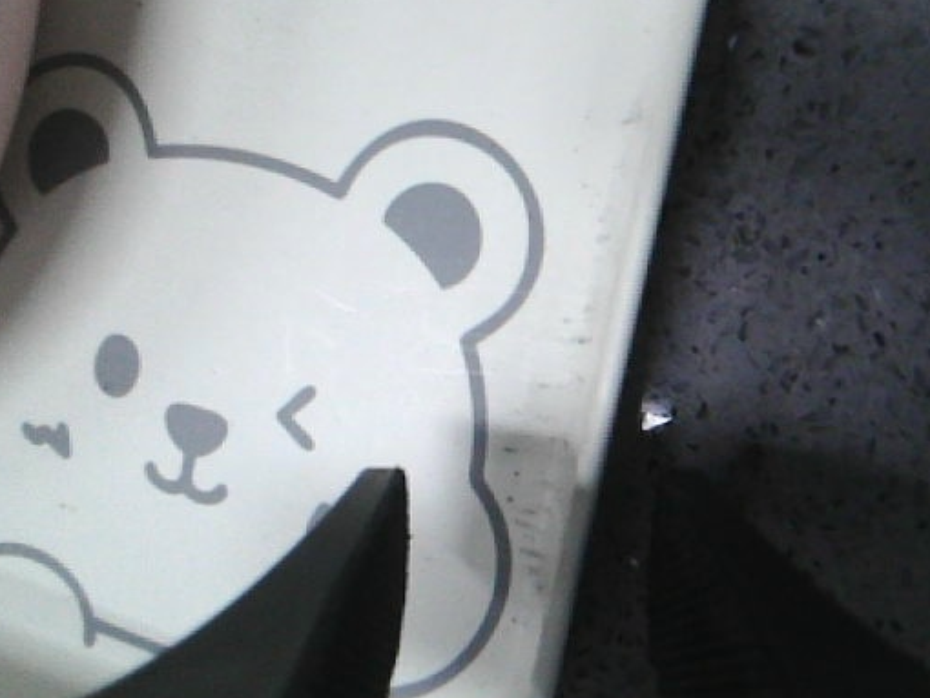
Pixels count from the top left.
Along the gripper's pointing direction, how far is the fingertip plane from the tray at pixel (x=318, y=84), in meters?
Roughly 0.050m ahead of the tips.
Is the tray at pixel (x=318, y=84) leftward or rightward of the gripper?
Left, that's it.
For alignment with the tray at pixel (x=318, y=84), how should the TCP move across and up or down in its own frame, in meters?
Move 0.035m left and 0.053m up.
